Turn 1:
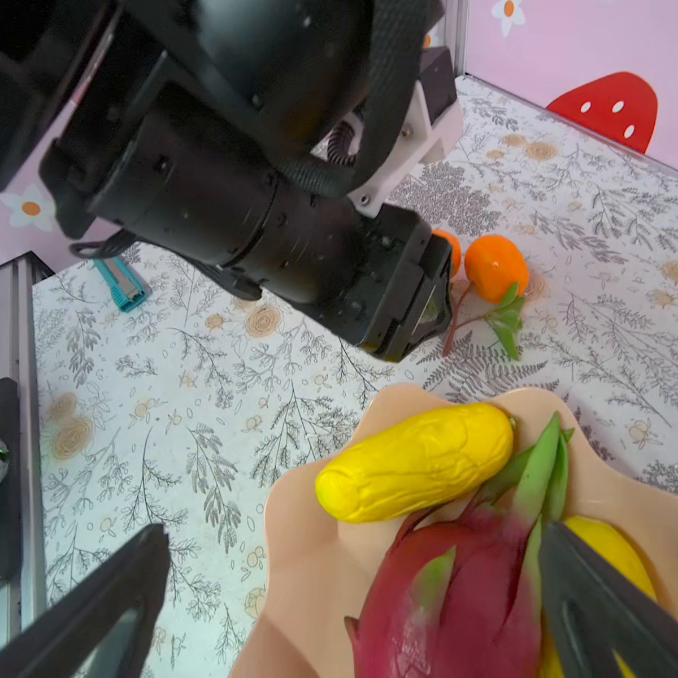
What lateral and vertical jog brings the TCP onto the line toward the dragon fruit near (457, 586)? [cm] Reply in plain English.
About 5.0 centimetres right and 9.4 centimetres down.
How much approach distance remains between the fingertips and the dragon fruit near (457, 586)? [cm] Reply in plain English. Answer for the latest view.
About 4.6 centimetres.
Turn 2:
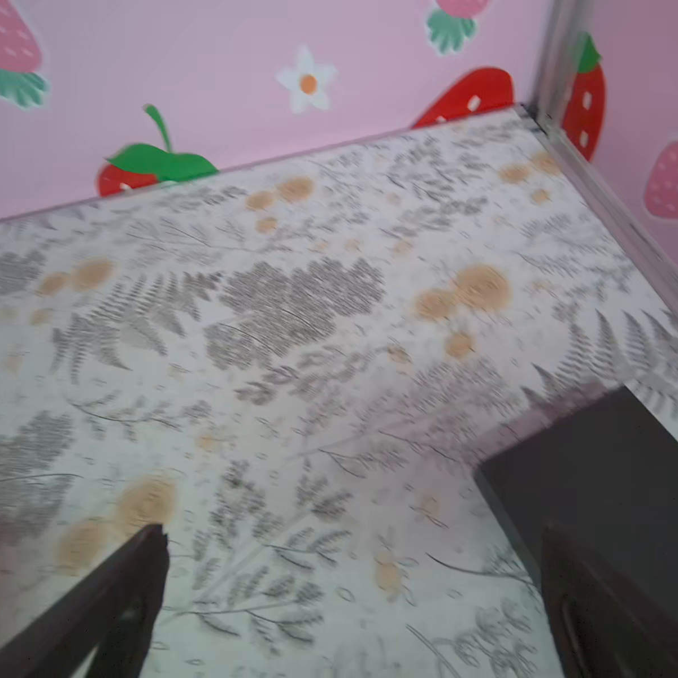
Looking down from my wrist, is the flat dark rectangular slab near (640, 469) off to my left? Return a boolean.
false
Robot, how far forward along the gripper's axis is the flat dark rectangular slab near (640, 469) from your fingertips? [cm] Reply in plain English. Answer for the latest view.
8.1 centimetres in the pointing direction.
